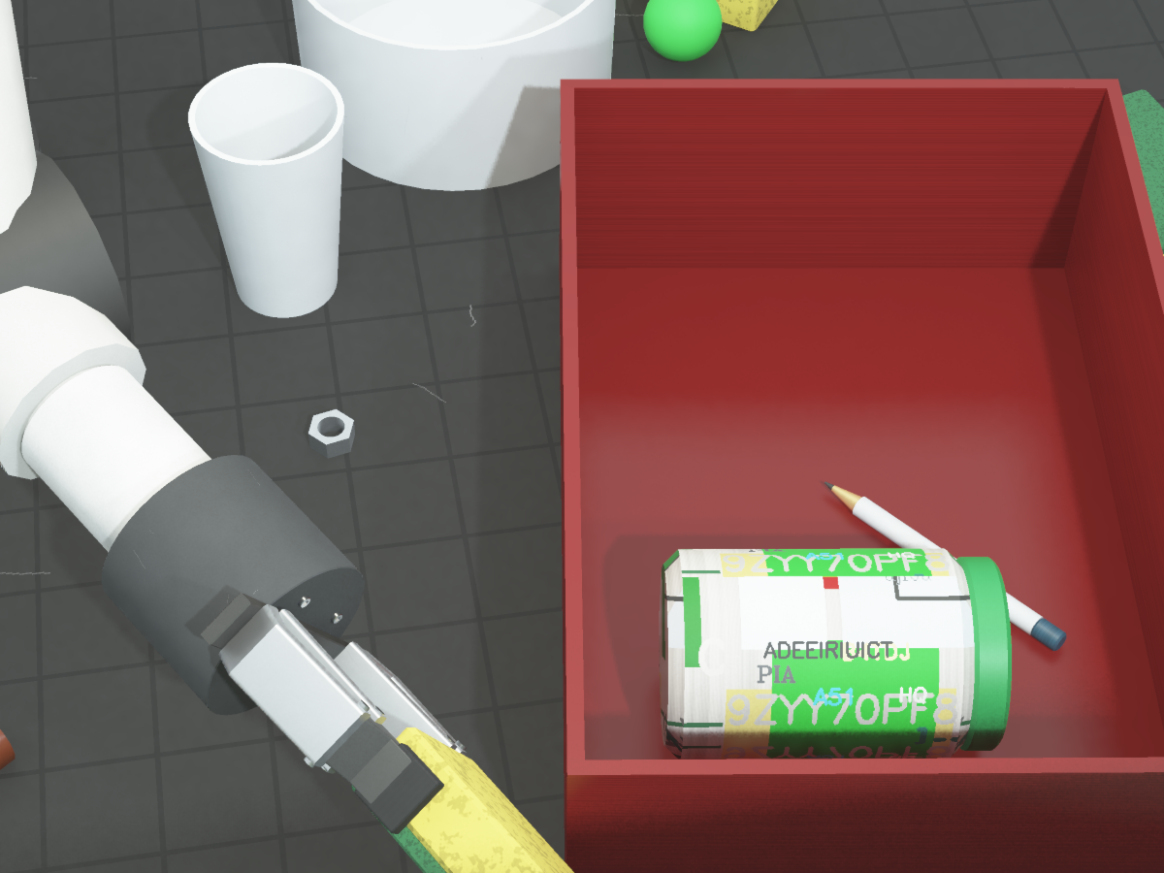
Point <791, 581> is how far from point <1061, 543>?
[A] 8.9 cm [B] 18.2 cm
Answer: B
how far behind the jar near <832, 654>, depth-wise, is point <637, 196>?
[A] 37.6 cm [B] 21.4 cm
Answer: B
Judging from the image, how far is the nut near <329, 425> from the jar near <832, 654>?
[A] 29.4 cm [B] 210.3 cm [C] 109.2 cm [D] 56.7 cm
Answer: A
